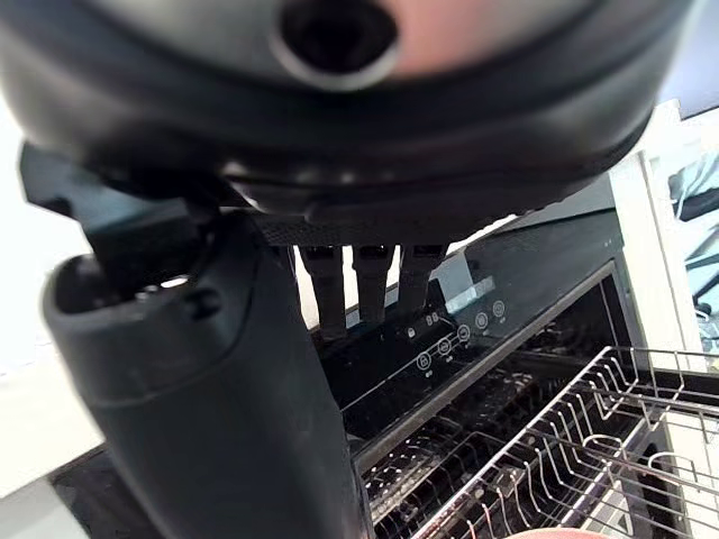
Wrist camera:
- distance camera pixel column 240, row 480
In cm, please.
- 6.1 centimetres.
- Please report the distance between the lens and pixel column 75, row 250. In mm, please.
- 199 millimetres.
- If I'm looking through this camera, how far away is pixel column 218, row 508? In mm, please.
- 62 millimetres.
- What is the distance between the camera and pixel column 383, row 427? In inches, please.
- 12.2 inches.
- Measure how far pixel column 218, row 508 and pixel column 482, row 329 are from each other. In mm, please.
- 336 millimetres.
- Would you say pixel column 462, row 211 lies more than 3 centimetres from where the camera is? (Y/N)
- Y.
